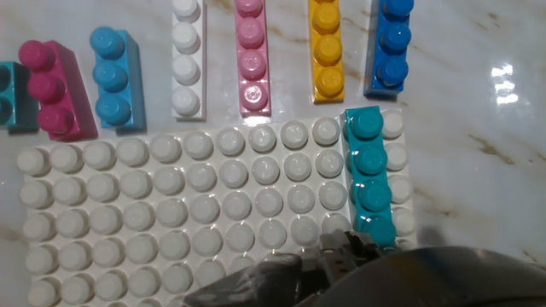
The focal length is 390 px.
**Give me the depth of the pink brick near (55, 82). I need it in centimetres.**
Looking through the camera, the pink brick near (55, 82) is about 36.3cm away.

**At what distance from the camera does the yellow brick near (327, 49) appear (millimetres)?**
Seen from the camera, the yellow brick near (327, 49) lies at a depth of 379mm.

